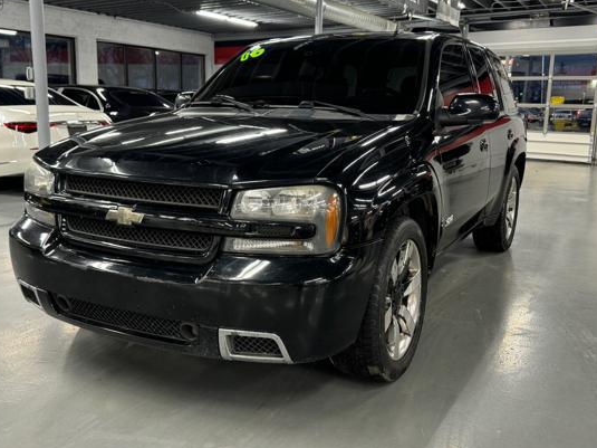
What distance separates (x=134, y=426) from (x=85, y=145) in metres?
1.09

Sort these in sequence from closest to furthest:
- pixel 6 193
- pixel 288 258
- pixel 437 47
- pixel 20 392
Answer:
pixel 288 258 → pixel 20 392 → pixel 437 47 → pixel 6 193

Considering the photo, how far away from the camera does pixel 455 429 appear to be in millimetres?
2097

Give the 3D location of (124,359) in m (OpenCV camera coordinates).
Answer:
(-0.78, 0.60, 2.57)

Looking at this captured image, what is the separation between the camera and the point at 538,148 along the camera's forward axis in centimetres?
1470

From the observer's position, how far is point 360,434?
2.06m

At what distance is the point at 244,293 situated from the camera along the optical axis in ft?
6.00

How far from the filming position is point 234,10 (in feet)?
47.0

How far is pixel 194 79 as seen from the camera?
63.7ft

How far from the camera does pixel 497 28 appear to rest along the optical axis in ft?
50.6

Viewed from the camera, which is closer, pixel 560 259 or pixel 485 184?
pixel 485 184

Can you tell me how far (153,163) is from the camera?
2017 millimetres

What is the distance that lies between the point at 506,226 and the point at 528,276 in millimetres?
613

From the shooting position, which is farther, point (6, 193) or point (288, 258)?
point (6, 193)

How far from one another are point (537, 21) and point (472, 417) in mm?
14781

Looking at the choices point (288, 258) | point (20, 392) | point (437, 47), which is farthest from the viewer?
point (437, 47)

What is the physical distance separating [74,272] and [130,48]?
1577 centimetres

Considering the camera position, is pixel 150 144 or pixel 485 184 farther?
pixel 485 184

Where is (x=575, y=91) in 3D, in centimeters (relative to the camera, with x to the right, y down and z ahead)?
(701, -337, 1469)

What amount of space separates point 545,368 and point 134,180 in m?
1.97

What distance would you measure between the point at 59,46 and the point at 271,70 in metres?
13.5

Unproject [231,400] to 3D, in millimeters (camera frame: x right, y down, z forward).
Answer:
(-261, 686, 2259)

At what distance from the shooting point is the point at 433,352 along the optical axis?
2.76m
